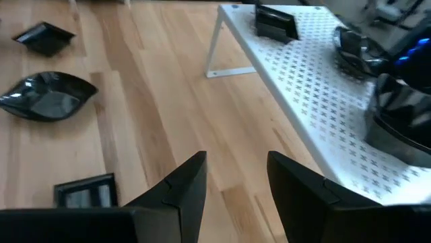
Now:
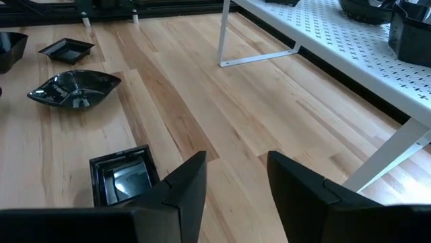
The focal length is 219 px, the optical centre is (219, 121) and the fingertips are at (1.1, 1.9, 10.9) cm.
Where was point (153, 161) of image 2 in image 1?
[119, 189]
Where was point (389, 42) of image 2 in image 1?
[364, 114]
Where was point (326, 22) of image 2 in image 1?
[313, 74]
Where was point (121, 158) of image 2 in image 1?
[86, 184]
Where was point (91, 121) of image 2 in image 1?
[63, 132]
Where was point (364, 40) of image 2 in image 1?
[342, 106]
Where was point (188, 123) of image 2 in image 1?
[160, 146]
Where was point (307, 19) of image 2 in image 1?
[294, 66]
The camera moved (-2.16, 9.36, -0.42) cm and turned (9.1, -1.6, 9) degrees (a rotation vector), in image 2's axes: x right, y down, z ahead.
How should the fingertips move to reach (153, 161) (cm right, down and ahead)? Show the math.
Same point in image 1: (119, 189)
Lens distortion: small
With the camera's turn undone = (119, 189) rotated by (-9.1, 1.6, -9) degrees = (135, 244)
Disparity in y = 244 - 161 = 83 px
Pixels from centre = 244 - 121 = 123 px
Depth = (focal length × move down - pixels from centre × move ahead) / disparity = (219 × 9.36 - 123 × (-0.42)) / 83 = (2049.84 - (-51.66)) / 83 = 2101.5 / 83 = 25.3 cm
Right of the camera = (x - centre x) × depth / focal length = (153 - 219) × 25.3 / 219 = -7.6 cm
Down from the camera = (y - centre y) × depth / focal length = (161 - 121) × 25.3 / 219 = 4.6 cm
From the fingertips = (right, down, depth) - fingertips = (-7.6, 4.6, 25.3) - (1.1, 1.9, 10.9) = (-8.7, 2.7, 14.4) cm
Between the fingers? no
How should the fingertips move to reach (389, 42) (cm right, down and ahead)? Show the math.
Same point in image 1: (364, 114)
Lens distortion: small
With the camera's turn undone = (364, 114) rotated by (-9.1, 1.6, -9) degrees = (373, 125)
Disparity in y = 125 - 42 = 83 px
Pixels from centre = 125 - 121 = 4 px
Depth = (focal length × move down - pixels from centre × move ahead) / disparity = (219 × 9.36 - 4 × (-0.42)) / 83 = (2049.84 - (-1.68)) / 83 = 2051.52 / 83 = 24.7 cm
Right of the camera ≈ 19.5 cm
Down from the camera ≈ -9.0 cm
From the fingertips = (right, down, depth) - fingertips = (19.5, -9.0, 24.7) - (1.1, 1.9, 10.9) = (18.4, -10.9, 13.8) cm
Between the fingers? no
